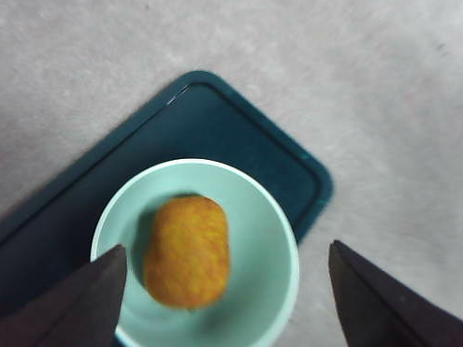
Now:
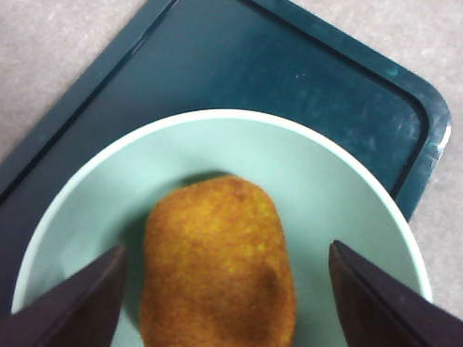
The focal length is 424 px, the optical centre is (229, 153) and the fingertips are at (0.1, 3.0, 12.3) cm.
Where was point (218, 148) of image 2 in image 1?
[198, 180]
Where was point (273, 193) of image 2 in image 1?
[225, 208]
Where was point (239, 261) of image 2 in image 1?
[204, 237]
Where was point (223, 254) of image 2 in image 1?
[196, 233]
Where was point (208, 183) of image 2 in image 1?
[192, 198]
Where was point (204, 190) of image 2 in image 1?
[190, 201]
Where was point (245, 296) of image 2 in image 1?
[204, 256]
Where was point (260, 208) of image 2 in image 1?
[219, 215]
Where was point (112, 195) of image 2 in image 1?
[140, 197]
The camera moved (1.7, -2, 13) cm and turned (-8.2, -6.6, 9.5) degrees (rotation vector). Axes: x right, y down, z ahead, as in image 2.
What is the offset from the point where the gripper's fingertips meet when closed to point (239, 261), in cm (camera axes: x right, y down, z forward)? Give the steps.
Same point in image 1: (204, 237)
Lens distortion: small
Corrected for the turn = (204, 237) rotated by (8.2, 6.6, -9.5) degrees = (262, 174)
Disparity in y = 174 - 261 = -87 px
Pixels from centre = 174 - 153 = 21 px
Depth = (focal length * move down - pixels from centre * move ahead) / disparity = (424 * (-2) - 21 * 13) / (-87) = (-848 - 273) / (-87) = -1121 / (-87) = 12.9 cm
Right of the camera = (x - centre x) * depth / focal length = (239 - 229) * 12.9 / 424 = 0.3 cm
Down from the camera = (y - centre y) * depth / focal length = (261 - 153) * 12.9 / 424 = 3.3 cm
Offset = (right, down, depth) - fingertips = (0.3, 3.3, 12.9) - (0.1, 3.0, 12.3) = (0.2, 0.3, 0.6) cm
Between the fingers? yes
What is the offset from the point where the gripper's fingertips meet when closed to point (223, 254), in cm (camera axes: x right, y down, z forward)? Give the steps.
Same point in image 1: (196, 233)
Lens distortion: small
Corrected for the turn = (196, 233) rotated by (8.2, 6.6, -9.5) degrees = (253, 172)
Disparity in y = 172 - 254 = -82 px
Pixels from centre = 172 - 153 = 19 px
Depth = (focal length * move down - pixels from centre * move ahead) / disparity = (424 * (-2) - 19 * 13) / (-82) = (-848 - 247) / (-82) = -1095 / (-82) = 13.4 cm
Right of the camera = (x - centre x) * depth / focal length = (223 - 229) * 13.4 / 424 = -0.2 cm
Down from the camera = (y - centre y) * depth / focal length = (254 - 153) * 13.4 / 424 = 3.2 cm
Offset = (right, down, depth) - fingertips = (-0.2, 3.2, 13.4) - (0.1, 3.0, 12.3) = (-0.3, 0.2, 1.1) cm
Between the fingers? maybe
